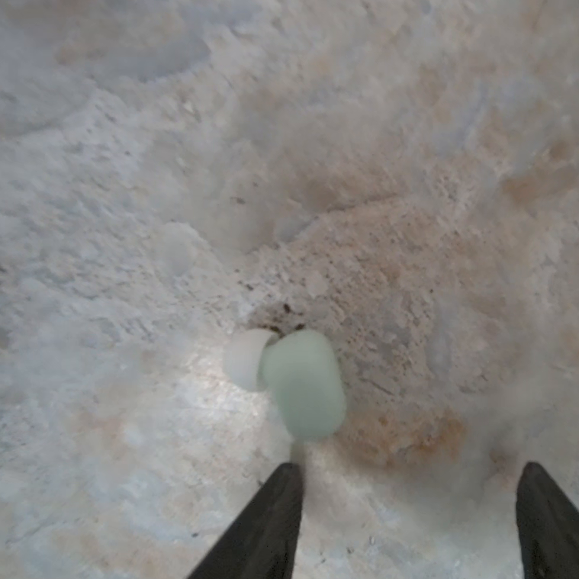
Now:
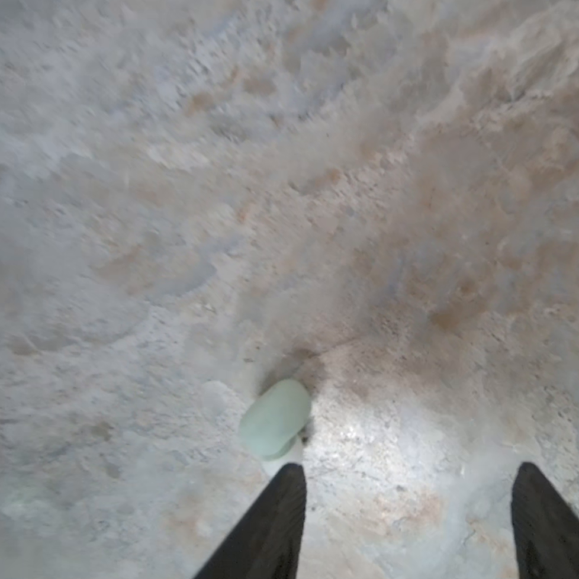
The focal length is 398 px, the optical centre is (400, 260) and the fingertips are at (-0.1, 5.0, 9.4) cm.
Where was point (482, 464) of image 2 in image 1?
[524, 388]
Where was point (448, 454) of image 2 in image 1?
[486, 371]
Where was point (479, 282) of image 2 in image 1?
[574, 146]
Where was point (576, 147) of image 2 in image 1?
out of view
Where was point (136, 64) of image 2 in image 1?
out of view
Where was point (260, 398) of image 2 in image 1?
[245, 259]
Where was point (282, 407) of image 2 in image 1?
[277, 277]
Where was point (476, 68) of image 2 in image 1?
out of view
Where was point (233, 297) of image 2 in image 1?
[230, 100]
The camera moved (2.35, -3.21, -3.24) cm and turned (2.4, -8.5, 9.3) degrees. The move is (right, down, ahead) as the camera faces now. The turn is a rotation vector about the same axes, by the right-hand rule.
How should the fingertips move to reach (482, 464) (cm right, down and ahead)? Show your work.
Same point in image 1: (524, 388)
Lens distortion: small
Without the rotation = (524, 388) rotated by (-2.4, 8.5, -9.3) degrees = (617, 387)
Shift in x = 617 − 482 = 135 px
Pixels from centre = 617 − 400 = 217 px
Depth = (focal length × move right − pixels from centre × move ahead) / shift = (398 × 2.35 − 217 × (-3.24)) / 135 = (935.3 − (-703.08)) / 135 = 1638.38 / 135 = 12.1 cm
Right of the camera ≈ 2.5 cm
Down from the camera ≈ 5.8 cm
Offset = (right, down, depth) − fingertips = (2.5, 5.8, 12.1) − (-0.1, 5.0, 9.4) = (2.6, 0.8, 2.7) cm
Between the fingers? no
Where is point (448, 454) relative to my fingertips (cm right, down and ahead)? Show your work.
Same point in image 1: (486, 371)
Lens distortion: small
Without the rotation = (486, 371) rotated by (-2.4, 8.5, -9.3) degrees = (571, 374)
Shift in x = 571 − 448 = 123 px
Pixels from centre = 571 − 400 = 171 px
Depth = (focal length × move right − pixels from centre × move ahead) / shift = (398 × 2.35 − 171 × (-3.24)) / 123 = (935.3 − (-554.04)) / 123 = 1489.34 / 123 = 12.1 cm
Right of the camera ≈ 1.5 cm
Down from the camera ≈ 5.5 cm
Offset = (right, down, depth) − fingertips = (1.5, 5.5, 12.1) − (-0.1, 5.0, 9.4) = (1.6, 0.5, 2.7) cm
Between the fingers? no
